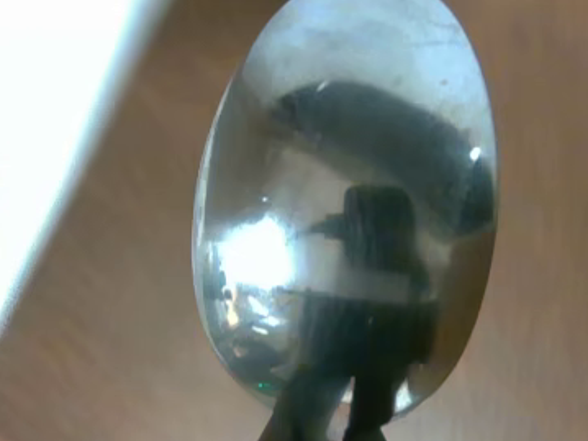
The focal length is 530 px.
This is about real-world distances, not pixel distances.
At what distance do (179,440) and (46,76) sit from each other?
0.501ft

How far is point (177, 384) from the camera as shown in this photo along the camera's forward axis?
21.3cm

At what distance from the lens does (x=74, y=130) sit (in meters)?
0.16

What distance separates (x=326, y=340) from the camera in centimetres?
7.7

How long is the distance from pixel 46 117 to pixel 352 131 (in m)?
0.17

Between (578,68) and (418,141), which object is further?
(578,68)

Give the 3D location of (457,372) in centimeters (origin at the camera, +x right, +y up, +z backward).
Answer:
(6.5, -6.0, -20.6)

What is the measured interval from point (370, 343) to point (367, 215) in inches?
0.74

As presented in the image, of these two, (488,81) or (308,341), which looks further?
(488,81)

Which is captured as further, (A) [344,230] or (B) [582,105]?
(B) [582,105]

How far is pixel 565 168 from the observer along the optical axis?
0.20 m

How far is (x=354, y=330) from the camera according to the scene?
0.08 meters

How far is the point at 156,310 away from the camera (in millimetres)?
213

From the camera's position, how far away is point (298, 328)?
78 millimetres

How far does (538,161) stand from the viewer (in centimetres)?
20.2

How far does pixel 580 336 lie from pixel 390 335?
6.36 inches

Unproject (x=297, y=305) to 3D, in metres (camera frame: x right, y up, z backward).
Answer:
(0.001, -0.013, -0.078)

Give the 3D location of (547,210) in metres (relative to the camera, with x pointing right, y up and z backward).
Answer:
(0.099, 0.004, -0.202)

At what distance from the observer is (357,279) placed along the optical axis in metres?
0.08

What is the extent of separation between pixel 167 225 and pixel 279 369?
0.471ft

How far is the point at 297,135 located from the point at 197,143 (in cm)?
13.6
